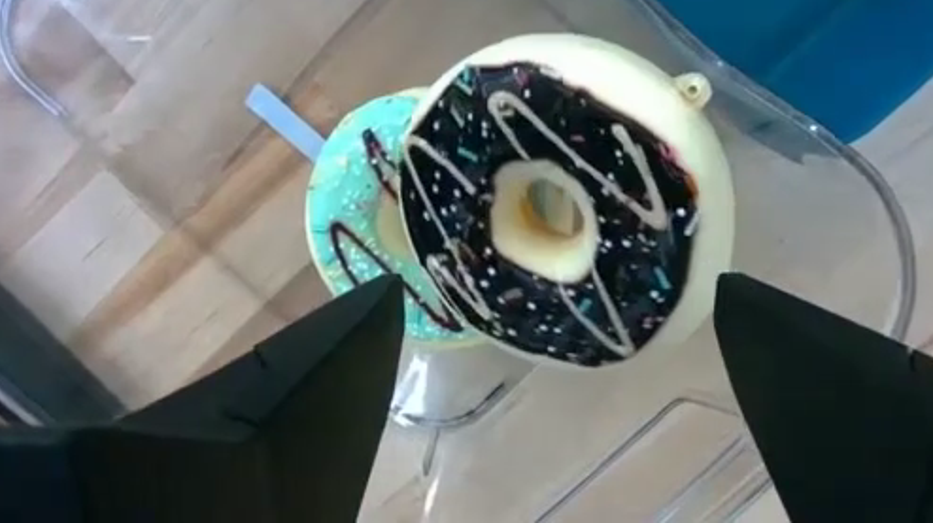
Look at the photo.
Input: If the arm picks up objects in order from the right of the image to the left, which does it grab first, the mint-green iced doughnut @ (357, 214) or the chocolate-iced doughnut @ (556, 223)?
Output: the chocolate-iced doughnut
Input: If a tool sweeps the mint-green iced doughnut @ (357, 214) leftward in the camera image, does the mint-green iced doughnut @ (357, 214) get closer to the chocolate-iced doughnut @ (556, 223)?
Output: no
